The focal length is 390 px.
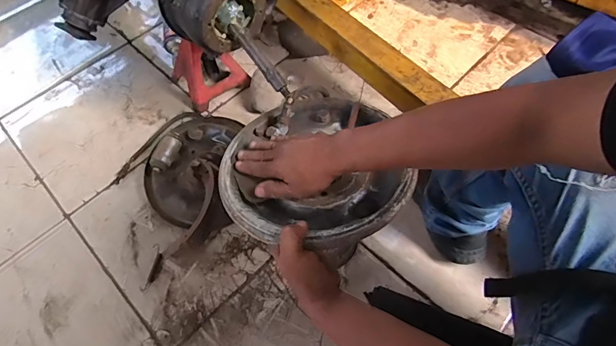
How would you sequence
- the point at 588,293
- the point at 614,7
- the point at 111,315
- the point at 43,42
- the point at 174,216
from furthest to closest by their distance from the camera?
the point at 43,42
the point at 614,7
the point at 174,216
the point at 111,315
the point at 588,293

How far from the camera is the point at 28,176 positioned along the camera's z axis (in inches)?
37.05

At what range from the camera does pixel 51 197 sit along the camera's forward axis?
0.910 m

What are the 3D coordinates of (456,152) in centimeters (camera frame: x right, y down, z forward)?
(15.4, -2.2, 40.2)

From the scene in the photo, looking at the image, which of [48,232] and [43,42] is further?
[43,42]

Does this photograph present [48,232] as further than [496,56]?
No

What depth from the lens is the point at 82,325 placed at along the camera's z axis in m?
0.753

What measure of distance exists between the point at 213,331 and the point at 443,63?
2.870 feet

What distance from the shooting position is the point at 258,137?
1.991 feet

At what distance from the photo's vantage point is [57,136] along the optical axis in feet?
3.264

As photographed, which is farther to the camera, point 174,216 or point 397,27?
point 397,27

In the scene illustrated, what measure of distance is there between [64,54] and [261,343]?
1028 mm

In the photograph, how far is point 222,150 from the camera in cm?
91.0

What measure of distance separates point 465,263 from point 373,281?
0.178 metres

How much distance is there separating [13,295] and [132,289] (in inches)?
9.36

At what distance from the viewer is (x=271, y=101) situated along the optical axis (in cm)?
96.2

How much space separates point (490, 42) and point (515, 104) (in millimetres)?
863

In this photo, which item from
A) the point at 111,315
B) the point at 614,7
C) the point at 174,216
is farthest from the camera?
the point at 614,7

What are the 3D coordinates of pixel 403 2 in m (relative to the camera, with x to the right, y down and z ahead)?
(0.296, -0.531, 1.208)

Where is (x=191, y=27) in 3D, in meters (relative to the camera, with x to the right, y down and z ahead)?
(-0.216, -0.271, 0.724)

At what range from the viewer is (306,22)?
1013mm

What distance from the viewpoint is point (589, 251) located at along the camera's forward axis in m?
0.405

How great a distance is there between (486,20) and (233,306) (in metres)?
1.035
